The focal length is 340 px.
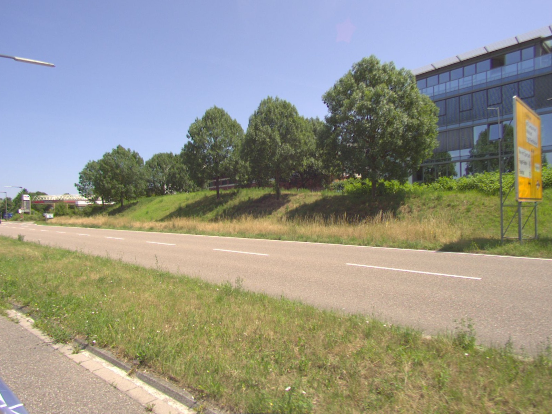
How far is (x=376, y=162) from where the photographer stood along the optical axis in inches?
865

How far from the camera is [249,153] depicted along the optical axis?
103ft

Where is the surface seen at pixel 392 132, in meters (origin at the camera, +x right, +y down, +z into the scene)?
(7.12, -4.46, 21.53)

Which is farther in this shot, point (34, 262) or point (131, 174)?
point (131, 174)

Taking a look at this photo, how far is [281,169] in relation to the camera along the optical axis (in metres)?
29.4

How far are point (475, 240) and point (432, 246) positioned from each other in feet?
7.26

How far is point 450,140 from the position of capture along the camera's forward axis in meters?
36.6

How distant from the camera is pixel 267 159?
98.6 ft

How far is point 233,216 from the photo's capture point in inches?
1295

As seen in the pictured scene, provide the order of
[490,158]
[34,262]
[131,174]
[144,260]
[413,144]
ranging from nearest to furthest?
[34,262] → [144,260] → [413,144] → [490,158] → [131,174]

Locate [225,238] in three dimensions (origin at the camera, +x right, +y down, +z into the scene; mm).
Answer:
(-2760, 1686, 18570)

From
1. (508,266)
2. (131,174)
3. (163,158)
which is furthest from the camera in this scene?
(163,158)

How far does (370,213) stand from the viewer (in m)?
24.1

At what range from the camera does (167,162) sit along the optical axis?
6827 centimetres

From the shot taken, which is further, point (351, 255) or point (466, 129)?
point (466, 129)

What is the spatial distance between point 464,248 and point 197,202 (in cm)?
3554

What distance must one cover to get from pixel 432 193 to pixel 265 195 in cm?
1624

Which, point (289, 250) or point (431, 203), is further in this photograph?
point (431, 203)

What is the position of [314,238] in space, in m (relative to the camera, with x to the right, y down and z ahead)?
(1.72, 1.39, 15.76)

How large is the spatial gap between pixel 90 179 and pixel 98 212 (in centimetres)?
1618

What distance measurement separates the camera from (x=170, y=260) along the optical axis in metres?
11.0

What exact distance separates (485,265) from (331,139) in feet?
54.9

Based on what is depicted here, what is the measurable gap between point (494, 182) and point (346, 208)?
949 centimetres
